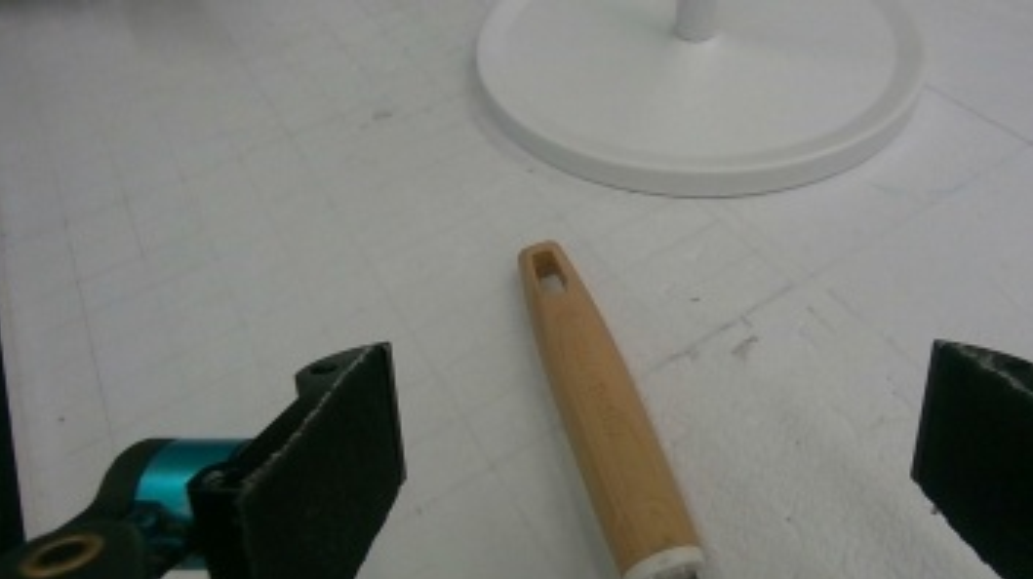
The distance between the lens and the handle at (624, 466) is 6.3 inches.
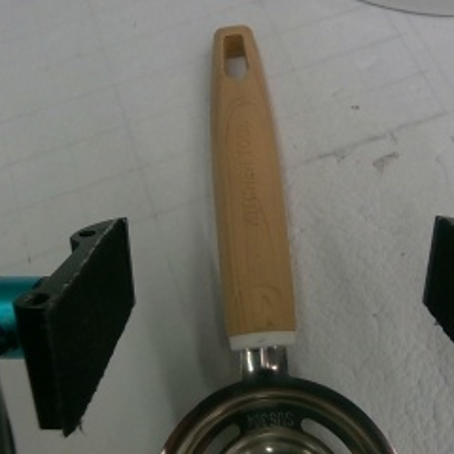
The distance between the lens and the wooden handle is 5.1 inches.
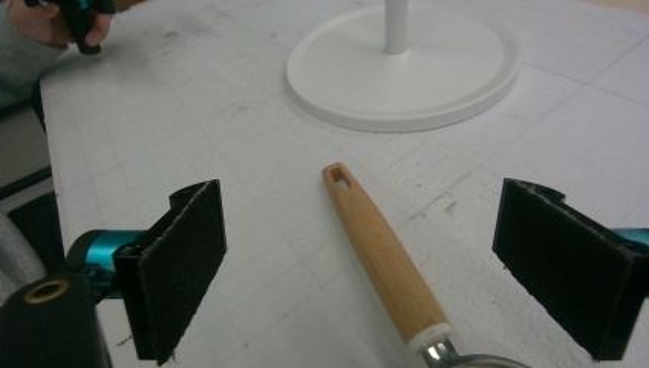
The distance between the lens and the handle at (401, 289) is 5.8 inches.
